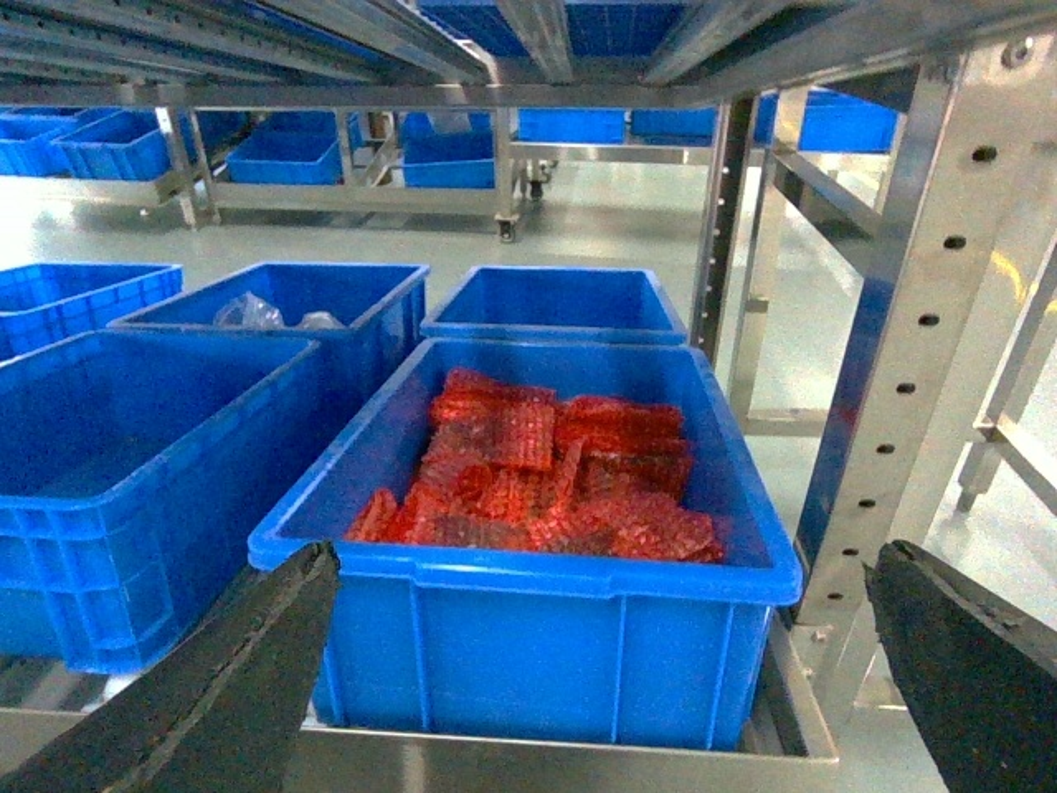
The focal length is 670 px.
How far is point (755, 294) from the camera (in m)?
1.075
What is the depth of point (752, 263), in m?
1.055
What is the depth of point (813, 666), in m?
0.583
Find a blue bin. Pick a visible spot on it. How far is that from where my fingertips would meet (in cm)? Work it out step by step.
Where the fingertips would meet: at (598, 560), depth ≈ 10.1 cm
Blue bin: at (453, 640), depth ≈ 44.1 cm
Forward = object depth - fingertip depth = 44.1 - 10.1 = 34.0 cm
Right of the fingertips ≈ -6.6 cm
Down from the fingertips ≈ 13.0 cm
Distance = √(forward² + right² + down²) = √(34.0² + (-6.6)² + 13.0²) = 37.0 cm
